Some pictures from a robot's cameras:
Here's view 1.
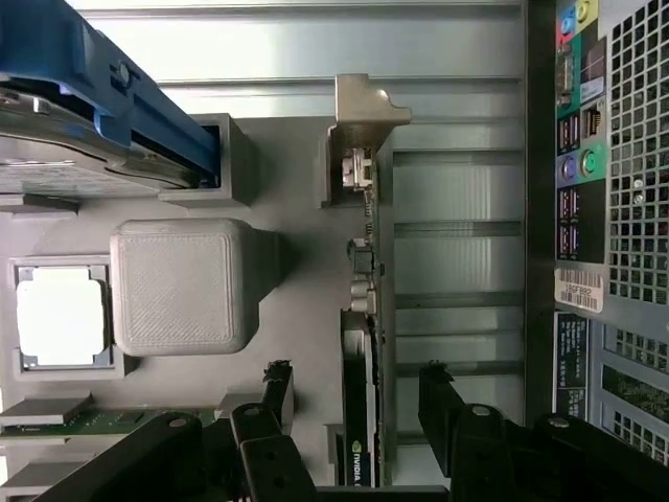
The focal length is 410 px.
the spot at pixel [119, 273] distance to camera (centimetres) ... 8
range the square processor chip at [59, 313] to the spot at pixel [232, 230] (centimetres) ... 17
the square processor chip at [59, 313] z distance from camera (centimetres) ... 21
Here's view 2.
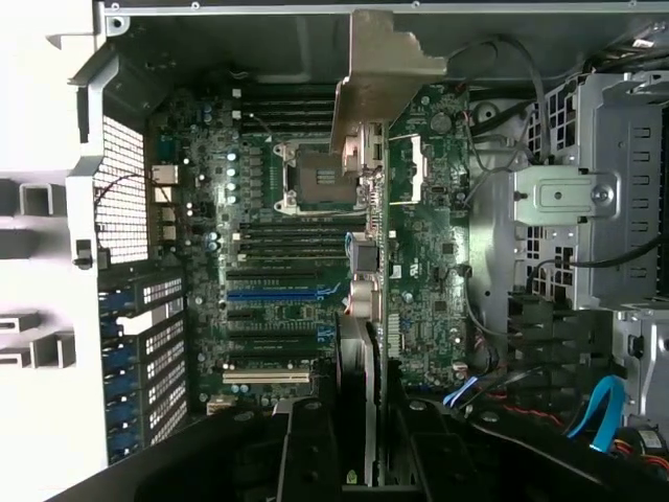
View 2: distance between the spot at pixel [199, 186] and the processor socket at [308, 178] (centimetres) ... 11
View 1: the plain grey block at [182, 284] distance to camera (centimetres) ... 8
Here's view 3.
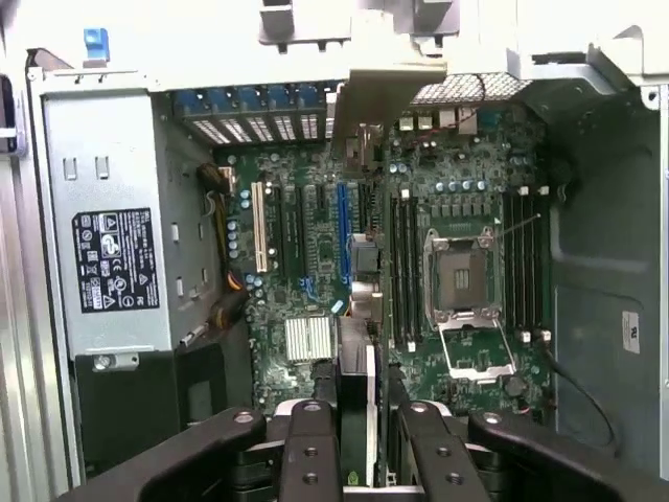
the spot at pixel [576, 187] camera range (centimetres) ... 37
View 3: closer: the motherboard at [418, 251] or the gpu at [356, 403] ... gpu
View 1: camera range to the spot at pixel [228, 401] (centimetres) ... 22
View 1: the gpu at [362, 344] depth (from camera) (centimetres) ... 15
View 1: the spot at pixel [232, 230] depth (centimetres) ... 8
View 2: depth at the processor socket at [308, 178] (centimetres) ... 41
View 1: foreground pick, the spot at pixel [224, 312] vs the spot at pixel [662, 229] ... spot at pixel [224, 312]
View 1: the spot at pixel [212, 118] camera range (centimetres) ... 18
